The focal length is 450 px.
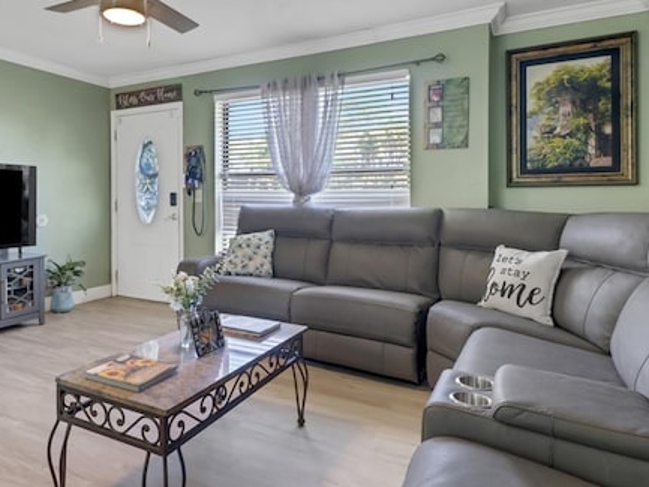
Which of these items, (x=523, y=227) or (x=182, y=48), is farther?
(x=182, y=48)

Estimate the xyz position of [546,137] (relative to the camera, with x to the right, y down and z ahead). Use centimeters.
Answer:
(160, -78, 352)

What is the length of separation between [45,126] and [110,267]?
1709 mm

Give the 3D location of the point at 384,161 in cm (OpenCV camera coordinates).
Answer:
(48, -70, 387)

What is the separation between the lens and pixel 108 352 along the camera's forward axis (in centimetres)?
315

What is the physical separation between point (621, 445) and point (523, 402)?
0.21 m

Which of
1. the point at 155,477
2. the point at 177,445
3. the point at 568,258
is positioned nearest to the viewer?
the point at 177,445

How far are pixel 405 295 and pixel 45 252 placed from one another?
356cm

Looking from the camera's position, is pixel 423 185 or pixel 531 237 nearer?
pixel 531 237

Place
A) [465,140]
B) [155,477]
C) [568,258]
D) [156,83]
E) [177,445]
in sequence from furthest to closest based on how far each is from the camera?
[156,83] → [465,140] → [568,258] → [155,477] → [177,445]

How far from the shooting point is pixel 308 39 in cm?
390

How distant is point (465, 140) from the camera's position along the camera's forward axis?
3566 millimetres

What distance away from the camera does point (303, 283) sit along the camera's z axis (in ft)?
11.2

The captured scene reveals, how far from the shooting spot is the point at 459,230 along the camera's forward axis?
3242 mm

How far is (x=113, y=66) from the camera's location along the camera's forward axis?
14.5 feet

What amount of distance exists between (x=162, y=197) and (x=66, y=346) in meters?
2.00

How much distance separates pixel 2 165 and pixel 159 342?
2.72m

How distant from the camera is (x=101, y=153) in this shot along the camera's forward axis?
4.87 meters

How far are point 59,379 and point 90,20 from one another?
2940 millimetres

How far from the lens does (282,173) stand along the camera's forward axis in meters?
4.04

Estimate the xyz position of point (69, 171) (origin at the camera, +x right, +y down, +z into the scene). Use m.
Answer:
(-2.73, -0.77, 4.49)

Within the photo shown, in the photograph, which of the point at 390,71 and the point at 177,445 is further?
the point at 390,71

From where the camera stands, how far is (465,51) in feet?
11.5
